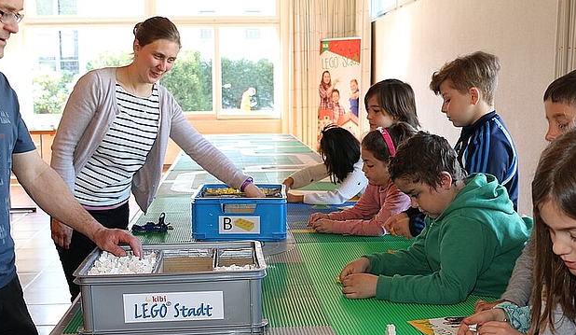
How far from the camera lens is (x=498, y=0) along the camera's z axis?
4.61 metres

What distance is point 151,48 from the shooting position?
2281 millimetres

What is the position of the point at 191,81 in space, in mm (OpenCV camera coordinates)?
(-1284, -1142, 9463)

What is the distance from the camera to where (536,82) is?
13.3 ft

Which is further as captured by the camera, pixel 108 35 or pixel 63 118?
pixel 108 35

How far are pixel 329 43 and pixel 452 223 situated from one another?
23.6 feet

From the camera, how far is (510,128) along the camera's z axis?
4455 millimetres

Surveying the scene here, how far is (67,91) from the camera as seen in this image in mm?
9341

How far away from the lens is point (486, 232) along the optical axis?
161 centimetres

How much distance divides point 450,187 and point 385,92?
124 centimetres

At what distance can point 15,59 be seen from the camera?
8.99 meters

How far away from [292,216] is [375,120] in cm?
59

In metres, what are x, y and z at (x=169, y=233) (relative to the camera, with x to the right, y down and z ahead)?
(-0.39, 0.22, 2.33)

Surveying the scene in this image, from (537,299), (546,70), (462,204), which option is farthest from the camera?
(546,70)

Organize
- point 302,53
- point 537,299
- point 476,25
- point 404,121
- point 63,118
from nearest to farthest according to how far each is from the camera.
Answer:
point 537,299 → point 63,118 → point 404,121 → point 476,25 → point 302,53

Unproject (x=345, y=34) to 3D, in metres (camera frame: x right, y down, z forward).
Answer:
(0.74, -1.70, 9.11)

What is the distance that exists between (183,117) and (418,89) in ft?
14.6

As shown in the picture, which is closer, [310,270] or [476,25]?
[310,270]

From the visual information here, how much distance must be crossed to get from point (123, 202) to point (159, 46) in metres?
0.61

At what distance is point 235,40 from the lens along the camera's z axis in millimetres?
9317

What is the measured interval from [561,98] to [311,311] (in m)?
0.82

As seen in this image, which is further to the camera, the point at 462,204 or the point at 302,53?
the point at 302,53

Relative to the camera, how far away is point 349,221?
2.33 m
